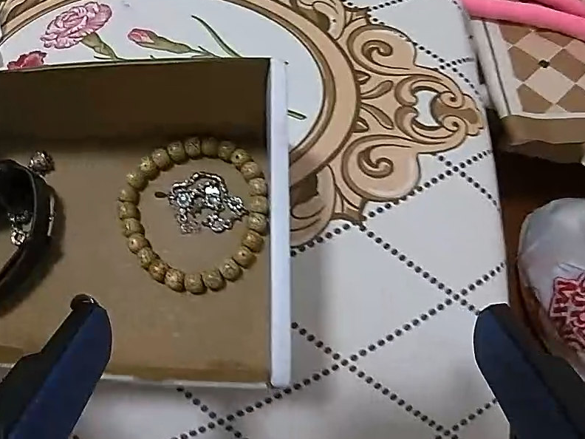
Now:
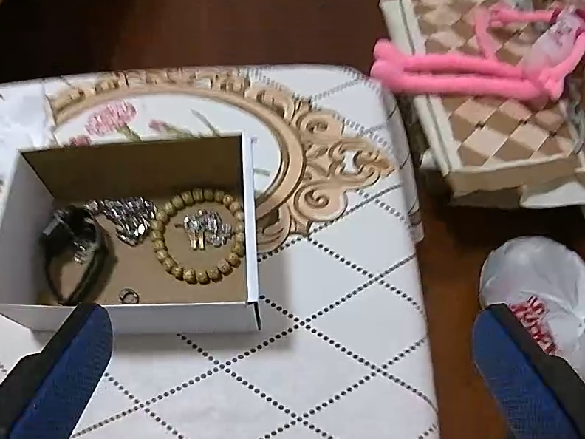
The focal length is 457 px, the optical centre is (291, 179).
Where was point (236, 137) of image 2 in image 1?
[261, 63]
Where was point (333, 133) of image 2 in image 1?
[401, 62]
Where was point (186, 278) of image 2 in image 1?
[170, 282]
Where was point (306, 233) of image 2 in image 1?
[359, 218]
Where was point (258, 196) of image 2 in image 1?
[290, 156]
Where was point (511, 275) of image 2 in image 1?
[557, 243]
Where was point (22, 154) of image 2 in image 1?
out of view
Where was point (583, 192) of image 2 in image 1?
out of view
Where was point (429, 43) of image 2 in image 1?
out of view
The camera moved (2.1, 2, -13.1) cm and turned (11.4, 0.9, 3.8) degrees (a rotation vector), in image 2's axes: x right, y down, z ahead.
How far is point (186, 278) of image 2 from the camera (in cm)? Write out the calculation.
Same point in image 1: (170, 282)
Lens distortion: small
Without the rotation = (170, 282) rotated by (-11.4, -0.9, -3.8) degrees = (164, 393)
Parallax in y = 393 - 278 = 115 px
Pixels from centre = 393 - 179 = 214 px
Depth = (focal length * move down - pixels from centre * move ahead) / parallax = (457 * 2 - 214 * (-13.1)) / 115 = (914 - (-2803.4)) / 115 = 3717.4 / 115 = 32.3 cm
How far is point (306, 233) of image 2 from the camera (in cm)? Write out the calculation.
Same point in image 1: (359, 218)
Lens distortion: small
Without the rotation = (359, 218) rotated by (-11.4, -0.9, -3.8) degrees = (360, 308)
Parallax in y = 308 - 233 = 75 px
Pixels from centre = 308 - 179 = 129 px
Depth = (focal length * move down - pixels from centre * move ahead) / parallax = (457 * 2 - 129 * (-13.1)) / 75 = (914 - (-1689.9)) / 75 = 2603.9 / 75 = 34.7 cm
